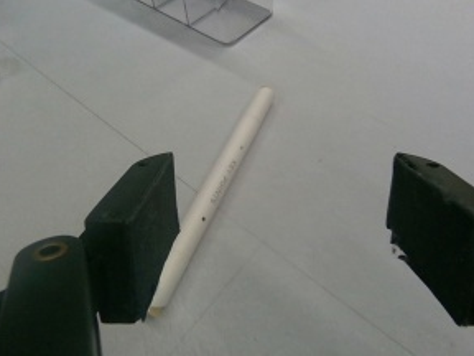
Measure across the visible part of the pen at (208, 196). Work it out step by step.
True size ≈ 14.3 cm
Endpoints: (148, 313), (266, 88)
Apparent size = √((266 - 148)² + (313 - 88)²) = 254 px
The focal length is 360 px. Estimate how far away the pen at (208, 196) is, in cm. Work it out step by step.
Depth = focal length × true size / apparent size = 360 × 14.3 / 254 = 20.3 cm
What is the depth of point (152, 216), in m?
0.080
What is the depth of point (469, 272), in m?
0.071
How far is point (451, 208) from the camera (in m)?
0.075
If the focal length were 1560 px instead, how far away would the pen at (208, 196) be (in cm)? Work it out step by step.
Depth = focal length × true size / apparent size = 1560 × 14.3 / 254 = 87.8 cm
